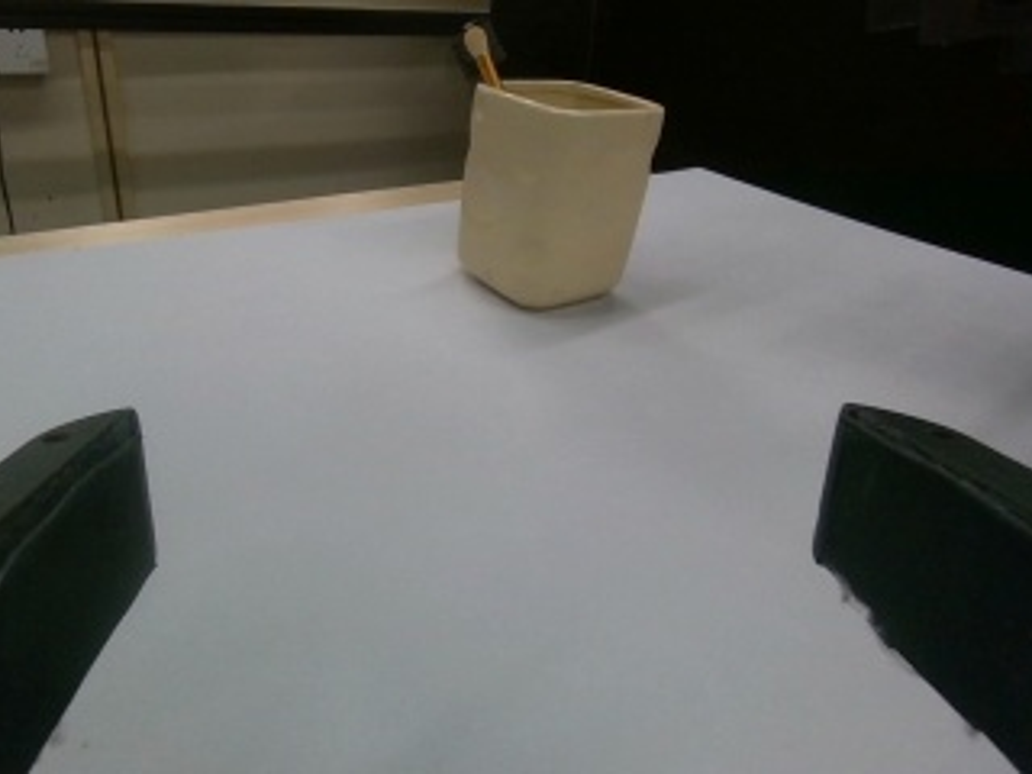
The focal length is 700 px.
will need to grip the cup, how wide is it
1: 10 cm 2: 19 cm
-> 1
